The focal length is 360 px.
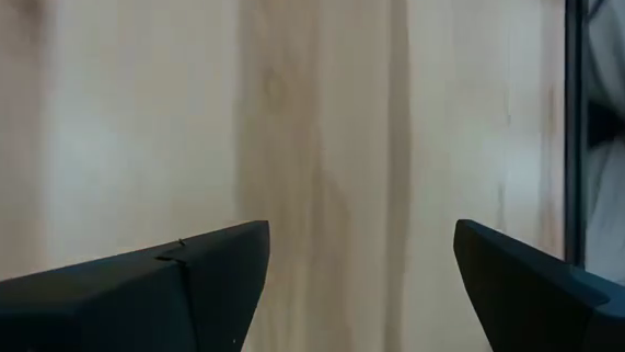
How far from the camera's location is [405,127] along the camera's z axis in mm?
218

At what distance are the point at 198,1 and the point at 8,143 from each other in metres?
0.11

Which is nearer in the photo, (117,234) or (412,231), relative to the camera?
(117,234)

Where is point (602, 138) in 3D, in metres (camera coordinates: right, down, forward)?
(0.220, -0.028, 0.255)

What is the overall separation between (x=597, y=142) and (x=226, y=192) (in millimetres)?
270

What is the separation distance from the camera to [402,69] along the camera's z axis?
0.715 ft

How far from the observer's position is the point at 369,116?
0.21m

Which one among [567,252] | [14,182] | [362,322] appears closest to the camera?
[14,182]

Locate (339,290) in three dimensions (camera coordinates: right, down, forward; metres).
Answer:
(0.016, 0.067, 0.208)

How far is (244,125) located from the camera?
0.20 metres

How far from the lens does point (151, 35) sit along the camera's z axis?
18.5 cm

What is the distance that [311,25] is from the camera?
0.670 feet

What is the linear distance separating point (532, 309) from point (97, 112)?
19.5cm

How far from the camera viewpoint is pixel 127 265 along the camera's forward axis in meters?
0.06

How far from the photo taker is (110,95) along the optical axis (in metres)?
0.18

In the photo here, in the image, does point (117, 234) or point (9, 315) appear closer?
point (9, 315)

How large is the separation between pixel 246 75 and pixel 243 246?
13.1cm
